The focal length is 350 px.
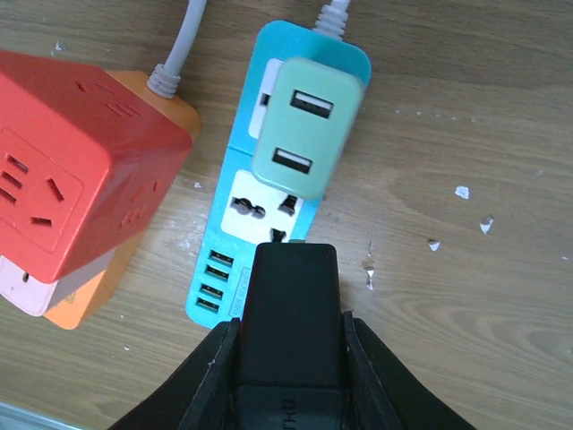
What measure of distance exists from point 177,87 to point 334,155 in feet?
0.385

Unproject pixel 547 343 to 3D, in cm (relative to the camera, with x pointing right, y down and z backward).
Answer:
(14.6, 7.1, -19.4)

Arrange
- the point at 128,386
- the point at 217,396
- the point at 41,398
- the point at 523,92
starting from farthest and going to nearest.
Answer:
the point at 41,398
the point at 128,386
the point at 523,92
the point at 217,396

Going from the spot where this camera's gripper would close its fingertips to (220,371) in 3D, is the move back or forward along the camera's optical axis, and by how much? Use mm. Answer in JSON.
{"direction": "back", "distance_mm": 30}

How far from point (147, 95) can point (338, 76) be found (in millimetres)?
107

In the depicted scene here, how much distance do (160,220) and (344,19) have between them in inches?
5.89

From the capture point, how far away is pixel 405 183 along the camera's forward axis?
179 mm

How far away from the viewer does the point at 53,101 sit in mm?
106

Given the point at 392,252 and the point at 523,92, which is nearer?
the point at 523,92

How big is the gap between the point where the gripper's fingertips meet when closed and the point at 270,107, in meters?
0.067

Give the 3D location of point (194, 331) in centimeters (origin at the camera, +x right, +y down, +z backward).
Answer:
(-6.4, 7.9, -24.0)

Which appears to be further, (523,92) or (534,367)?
(534,367)

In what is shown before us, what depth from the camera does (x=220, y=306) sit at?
0.623 ft

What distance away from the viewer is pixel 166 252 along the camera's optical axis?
0.728 feet

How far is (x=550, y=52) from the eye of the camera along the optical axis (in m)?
0.148

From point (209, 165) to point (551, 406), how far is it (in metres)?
0.247

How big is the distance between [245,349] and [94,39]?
0.614ft

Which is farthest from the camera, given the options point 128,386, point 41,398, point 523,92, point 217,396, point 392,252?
point 41,398

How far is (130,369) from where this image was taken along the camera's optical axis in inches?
10.46

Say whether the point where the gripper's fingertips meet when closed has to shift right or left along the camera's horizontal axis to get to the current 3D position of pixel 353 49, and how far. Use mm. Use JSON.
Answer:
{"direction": "right", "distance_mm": 25}

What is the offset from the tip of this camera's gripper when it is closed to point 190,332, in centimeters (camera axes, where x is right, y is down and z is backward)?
(-6.8, 4.7, -14.6)

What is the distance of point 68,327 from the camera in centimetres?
21.7

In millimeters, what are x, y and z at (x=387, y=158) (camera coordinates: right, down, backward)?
(50, -29, -176)

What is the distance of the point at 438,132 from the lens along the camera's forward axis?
168 mm

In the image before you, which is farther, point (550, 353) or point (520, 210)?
point (550, 353)

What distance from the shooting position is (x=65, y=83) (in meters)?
0.121

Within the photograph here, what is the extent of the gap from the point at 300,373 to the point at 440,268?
0.483 ft
